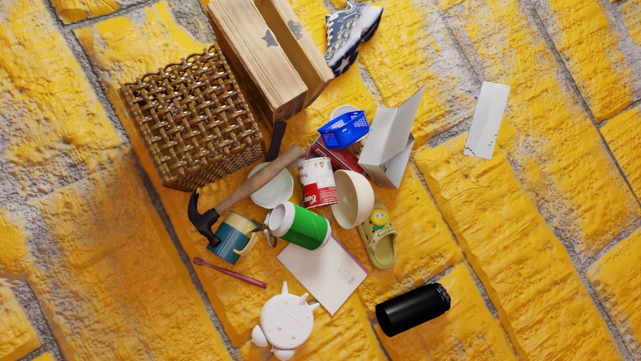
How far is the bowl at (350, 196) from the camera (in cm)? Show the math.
Endpoints: (349, 170), (349, 229)
Real size ≈ 14.9 cm
Size in the image = 229 - 170 = 59 px
Focal length ≈ 460 px
Depth = focal length × real size / size in the image = 460 × 14.9 / 59 = 116.2 cm
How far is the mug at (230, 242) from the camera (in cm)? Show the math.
Endpoints: (247, 218), (223, 258)
Real size ≈ 11.1 cm
Size in the image = √((247 - 223)² + (258 - 218)²) = 47 px
Depth = focal length × real size / size in the image = 460 × 11.1 / 47 = 108.6 cm
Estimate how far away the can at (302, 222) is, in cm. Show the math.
Endpoints: (269, 214), (328, 239)
Real size ≈ 15.4 cm
Size in the image = √((328 - 269)² + (239 - 214)²) = 64 px
Depth = focal length × real size / size in the image = 460 × 15.4 / 64 = 110.7 cm
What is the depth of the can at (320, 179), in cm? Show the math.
Endpoints: (313, 158), (322, 206)
Real size ≈ 12.4 cm
Size in the image = √((322 - 313)² + (206 - 158)²) = 49 px
Depth = focal length × real size / size in the image = 460 × 12.4 / 49 = 116.4 cm
